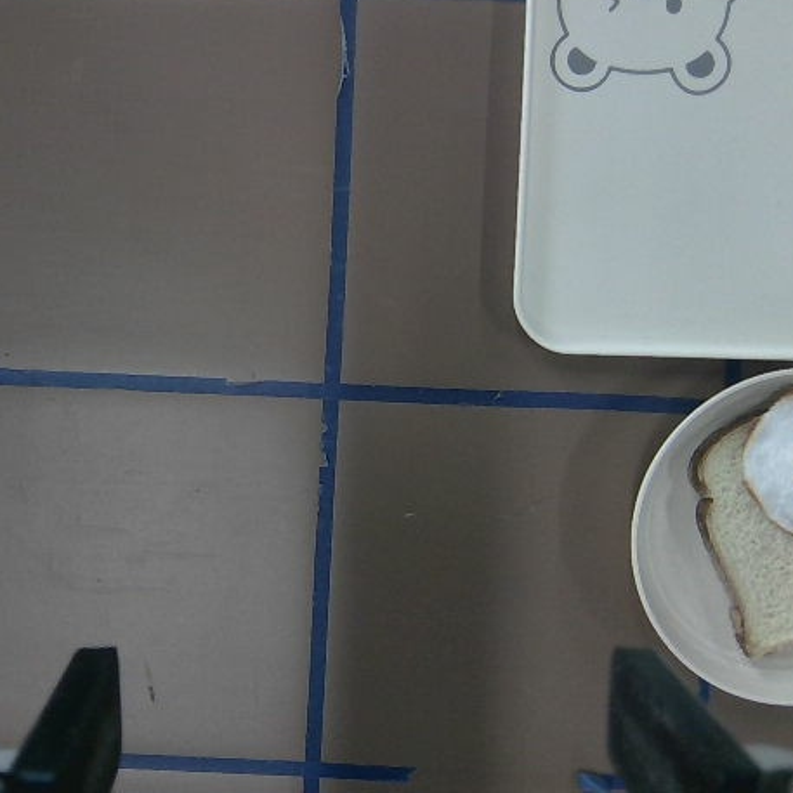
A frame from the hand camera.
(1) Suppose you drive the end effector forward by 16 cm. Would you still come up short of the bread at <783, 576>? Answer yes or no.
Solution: Yes.
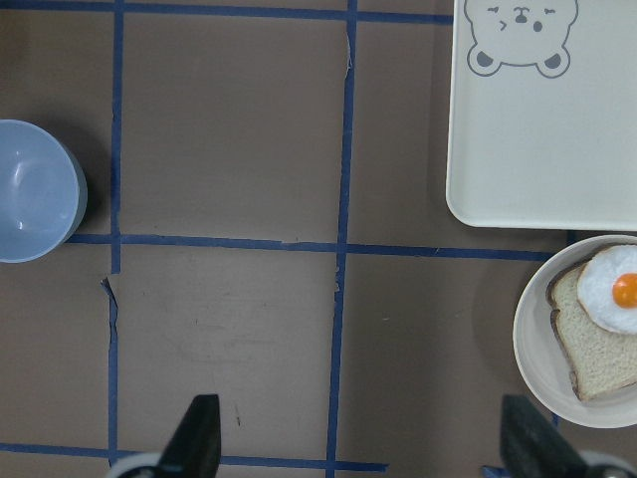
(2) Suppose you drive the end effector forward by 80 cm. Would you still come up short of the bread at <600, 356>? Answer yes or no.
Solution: No.
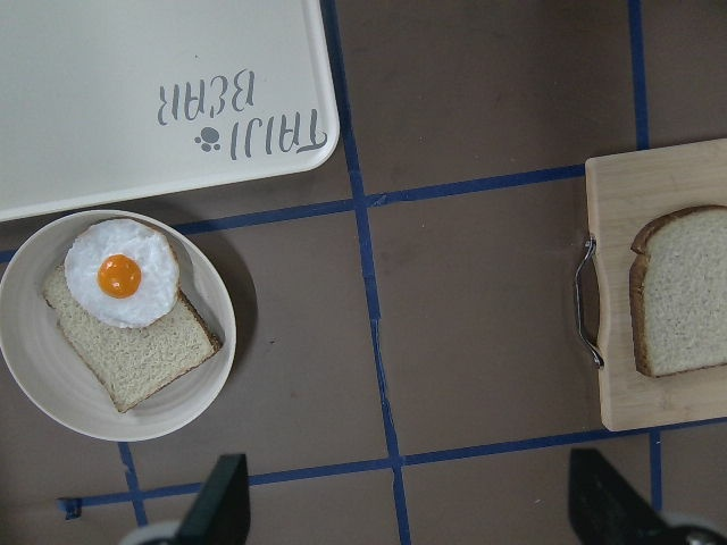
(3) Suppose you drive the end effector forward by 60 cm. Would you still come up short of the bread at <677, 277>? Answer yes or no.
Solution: No.
